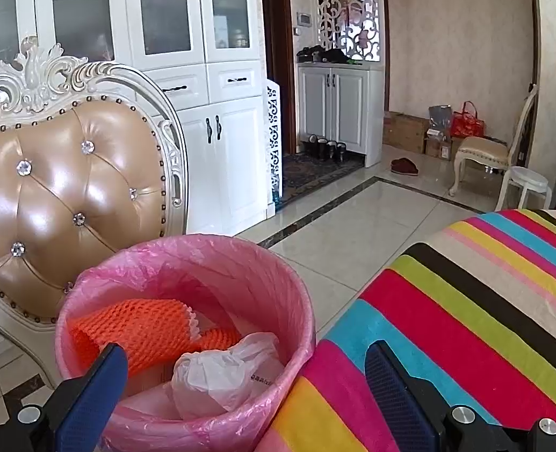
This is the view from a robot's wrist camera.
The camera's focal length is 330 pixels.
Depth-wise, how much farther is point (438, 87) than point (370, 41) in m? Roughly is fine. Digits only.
0.6

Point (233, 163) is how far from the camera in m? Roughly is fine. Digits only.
1.8

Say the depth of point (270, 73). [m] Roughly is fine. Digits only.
3.1

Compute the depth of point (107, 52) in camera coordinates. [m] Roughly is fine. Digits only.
1.1

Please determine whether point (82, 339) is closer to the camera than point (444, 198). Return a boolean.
True

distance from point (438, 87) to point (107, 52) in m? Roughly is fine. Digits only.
3.6

